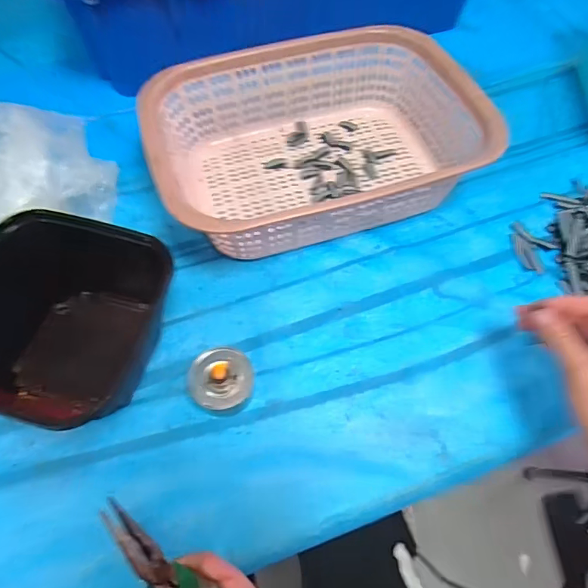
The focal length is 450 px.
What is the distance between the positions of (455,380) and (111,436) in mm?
338

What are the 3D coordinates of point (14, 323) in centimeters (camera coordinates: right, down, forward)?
(-27.6, 2.9, 44.2)

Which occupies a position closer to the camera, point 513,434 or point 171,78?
point 513,434

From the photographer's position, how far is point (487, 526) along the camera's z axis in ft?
3.615

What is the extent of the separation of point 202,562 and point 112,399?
181mm

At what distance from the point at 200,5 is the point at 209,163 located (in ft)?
0.729

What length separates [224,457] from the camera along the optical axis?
1.362 feet

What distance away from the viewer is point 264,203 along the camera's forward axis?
563 mm

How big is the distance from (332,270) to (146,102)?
0.914 feet

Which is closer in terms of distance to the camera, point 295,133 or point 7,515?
point 7,515

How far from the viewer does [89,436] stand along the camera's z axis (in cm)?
42.3

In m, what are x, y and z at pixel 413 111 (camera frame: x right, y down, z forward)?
(0.165, -0.251, 0.614)

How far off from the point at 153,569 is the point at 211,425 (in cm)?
15.0

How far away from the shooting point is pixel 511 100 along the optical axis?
681 mm

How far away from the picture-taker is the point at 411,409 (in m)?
0.436

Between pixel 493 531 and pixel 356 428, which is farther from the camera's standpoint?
pixel 493 531

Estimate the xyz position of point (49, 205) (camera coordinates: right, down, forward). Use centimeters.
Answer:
(-24.8, -9.0, 45.4)

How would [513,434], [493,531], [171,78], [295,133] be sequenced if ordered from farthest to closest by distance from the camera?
[493,531]
[295,133]
[171,78]
[513,434]

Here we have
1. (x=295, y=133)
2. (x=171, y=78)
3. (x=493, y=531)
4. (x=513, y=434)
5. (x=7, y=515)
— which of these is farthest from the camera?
(x=493, y=531)

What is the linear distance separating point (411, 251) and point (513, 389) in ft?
0.619

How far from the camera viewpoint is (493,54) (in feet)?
2.533

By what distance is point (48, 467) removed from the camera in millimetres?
411

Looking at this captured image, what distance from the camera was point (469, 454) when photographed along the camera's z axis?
422mm
